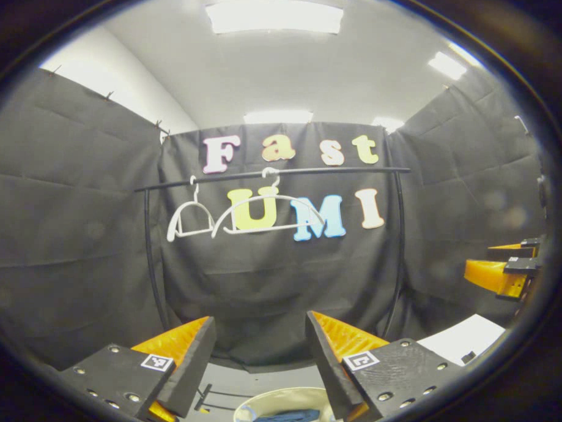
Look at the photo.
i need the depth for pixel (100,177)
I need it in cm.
65.8
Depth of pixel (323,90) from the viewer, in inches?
86.6
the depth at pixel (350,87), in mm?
2034
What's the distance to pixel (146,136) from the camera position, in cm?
105.9
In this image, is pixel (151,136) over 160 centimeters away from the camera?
nope
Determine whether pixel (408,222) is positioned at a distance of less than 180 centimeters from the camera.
yep
